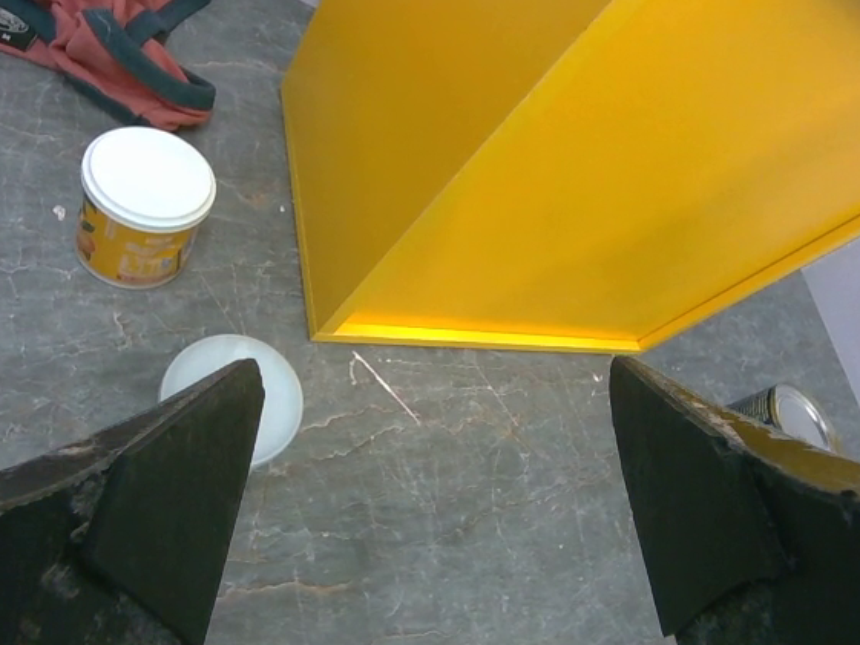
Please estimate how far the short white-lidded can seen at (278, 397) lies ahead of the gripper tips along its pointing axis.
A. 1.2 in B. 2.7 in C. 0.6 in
B
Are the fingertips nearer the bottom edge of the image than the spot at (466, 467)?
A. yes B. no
B
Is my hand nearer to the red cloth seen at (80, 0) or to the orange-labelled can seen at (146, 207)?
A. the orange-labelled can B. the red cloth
A
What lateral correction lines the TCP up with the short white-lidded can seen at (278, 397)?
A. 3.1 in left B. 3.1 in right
A
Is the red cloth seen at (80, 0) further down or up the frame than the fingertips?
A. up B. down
A
